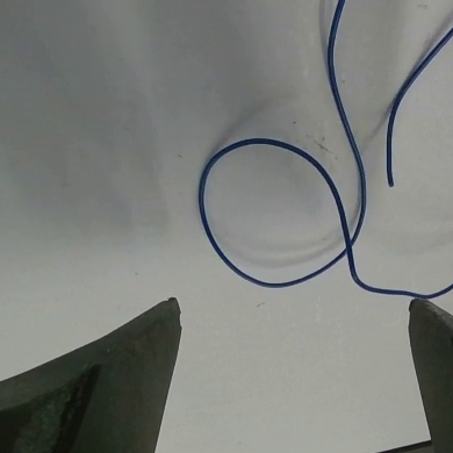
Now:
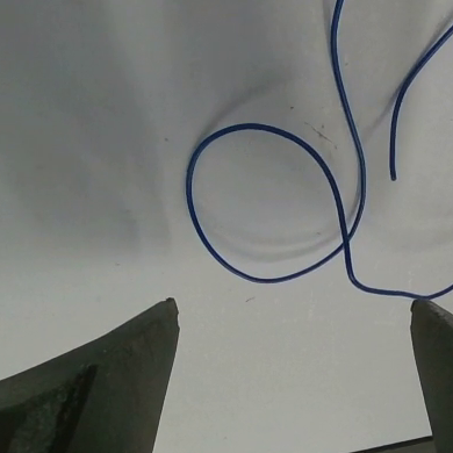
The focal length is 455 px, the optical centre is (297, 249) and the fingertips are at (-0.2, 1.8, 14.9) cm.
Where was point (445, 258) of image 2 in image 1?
[445, 259]
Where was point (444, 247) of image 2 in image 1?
[443, 249]
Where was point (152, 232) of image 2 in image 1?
[161, 236]
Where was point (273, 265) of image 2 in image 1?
[282, 270]
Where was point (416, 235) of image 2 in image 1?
[416, 237]
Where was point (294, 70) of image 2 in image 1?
[294, 88]
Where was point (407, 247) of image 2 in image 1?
[407, 250]
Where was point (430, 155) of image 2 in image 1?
[425, 161]
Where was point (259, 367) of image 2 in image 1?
[271, 370]
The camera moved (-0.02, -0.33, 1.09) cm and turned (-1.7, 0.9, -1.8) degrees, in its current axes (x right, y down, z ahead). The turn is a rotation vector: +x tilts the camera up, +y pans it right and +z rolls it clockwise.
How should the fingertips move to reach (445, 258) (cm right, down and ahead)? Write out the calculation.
In image 1: (445, 259)
Lens distortion: small
With the camera's turn undone = (445, 259) rotated by (1.7, -0.9, 1.8) degrees = (437, 250)
Parallax in x = 437 - 445 = -8 px, too small to triangulate
Depth: about 21.1 cm
Right of the camera = (x - centre x) * depth / focal length = (445 - 297) * 21.1 / 455 = 6.9 cm
Down from the camera = (y - centre y) * depth / focal length = (258 - 249) * 21.1 / 455 = 0.4 cm
Offset = (right, down, depth) - fingertips = (6.9, 0.4, 21.1) - (-0.2, 1.8, 14.9) = (7.1, -1.4, 6.2) cm
Between the fingers? no
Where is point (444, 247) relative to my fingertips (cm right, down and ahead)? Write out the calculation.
In image 1: (443, 249)
Lens distortion: small
With the camera's turn undone = (443, 249) rotated by (1.7, -0.9, 1.8) degrees = (435, 240)
Parallax in x = 435 - 444 = -9 px, too small to triangulate
Depth: about 20.6 cm
Right of the camera = (x - centre x) * depth / focal length = (444 - 297) * 20.6 / 455 = 6.7 cm
Down from the camera = (y - centre y) * depth / focal length = (247 - 249) * 20.6 / 455 = -0.1 cm
Offset = (right, down, depth) - fingertips = (6.7, -0.1, 20.6) - (-0.2, 1.8, 14.9) = (6.9, -1.9, 5.7) cm
Between the fingers? no
